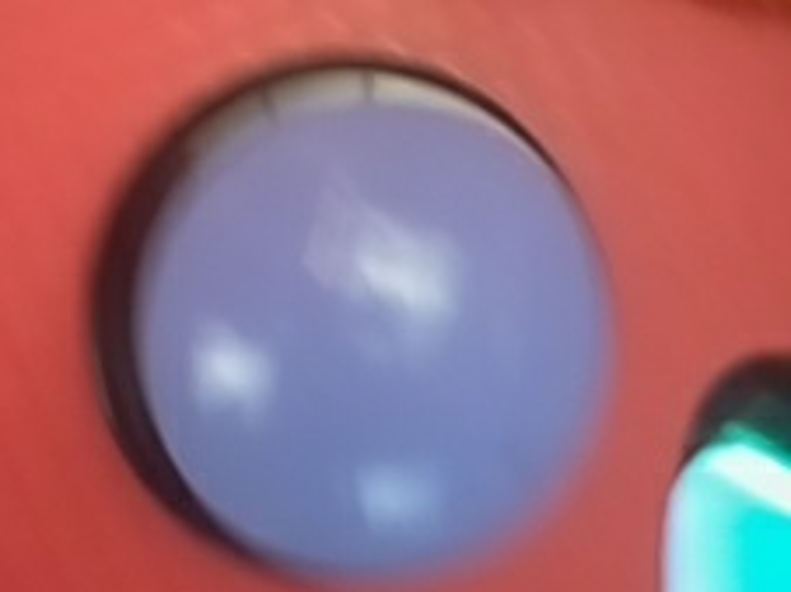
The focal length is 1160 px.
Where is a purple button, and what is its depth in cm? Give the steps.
Pixel: (355, 281)
Edge pixels: (103, 324), (607, 324)
Apparent size = 607 - 103 = 504 px
Actual size ≈ 7.8 cm
Distance from the camera = focal length · actual size / apparent size = 1160 · 7.8 / 504 = 18.0 cm
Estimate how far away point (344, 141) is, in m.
0.172
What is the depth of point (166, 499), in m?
0.195
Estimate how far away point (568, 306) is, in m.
0.174
